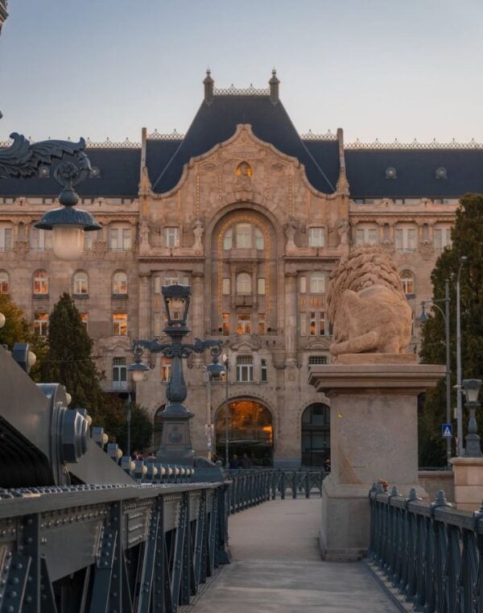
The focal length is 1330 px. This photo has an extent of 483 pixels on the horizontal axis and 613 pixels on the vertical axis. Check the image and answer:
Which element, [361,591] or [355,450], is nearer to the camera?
[361,591]

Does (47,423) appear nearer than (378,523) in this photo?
Yes

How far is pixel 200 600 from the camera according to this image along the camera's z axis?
1348cm

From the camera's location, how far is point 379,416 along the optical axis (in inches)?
746

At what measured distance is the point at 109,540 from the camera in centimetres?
747

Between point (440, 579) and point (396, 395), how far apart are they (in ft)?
26.7

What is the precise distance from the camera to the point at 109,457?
920 cm

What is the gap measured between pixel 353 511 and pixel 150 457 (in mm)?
12285

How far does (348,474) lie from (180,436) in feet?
24.7

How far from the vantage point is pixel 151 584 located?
9875 millimetres

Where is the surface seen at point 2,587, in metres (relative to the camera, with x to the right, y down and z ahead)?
(-0.92, 1.08, 5.09)

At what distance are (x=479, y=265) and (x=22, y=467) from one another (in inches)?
2161

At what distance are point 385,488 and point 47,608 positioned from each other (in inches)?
508

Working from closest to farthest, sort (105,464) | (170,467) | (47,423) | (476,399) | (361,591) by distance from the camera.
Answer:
(47,423) < (105,464) < (361,591) < (170,467) < (476,399)

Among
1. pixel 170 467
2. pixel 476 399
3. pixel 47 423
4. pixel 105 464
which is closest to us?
pixel 47 423

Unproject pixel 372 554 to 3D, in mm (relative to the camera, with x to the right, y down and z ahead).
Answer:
(1754, 3324, 17797)

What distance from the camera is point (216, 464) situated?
2339 cm

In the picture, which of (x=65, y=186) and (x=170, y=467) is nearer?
(x=65, y=186)

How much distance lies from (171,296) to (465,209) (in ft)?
123

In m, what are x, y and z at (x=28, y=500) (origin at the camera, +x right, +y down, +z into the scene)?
(-0.83, 0.76, 5.20)

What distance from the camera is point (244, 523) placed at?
96.3ft

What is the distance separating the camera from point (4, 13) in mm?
7945

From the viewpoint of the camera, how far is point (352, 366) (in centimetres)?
1861
